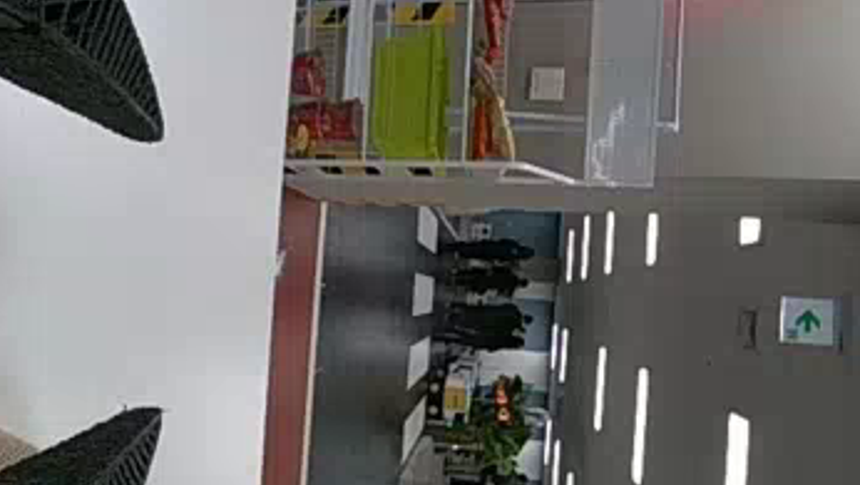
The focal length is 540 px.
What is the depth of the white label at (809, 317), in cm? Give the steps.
True span ~ 22.2 cm
Edge pixels: (809, 299), (809, 344)
Span in the image = 344 - 299 = 45 px
Distance = focal length * true span / span in the image = 540 * 22.2 / 45 = 266.4 cm
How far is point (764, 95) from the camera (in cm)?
189.2
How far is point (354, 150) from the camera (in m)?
1.615
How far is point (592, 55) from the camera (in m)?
1.592
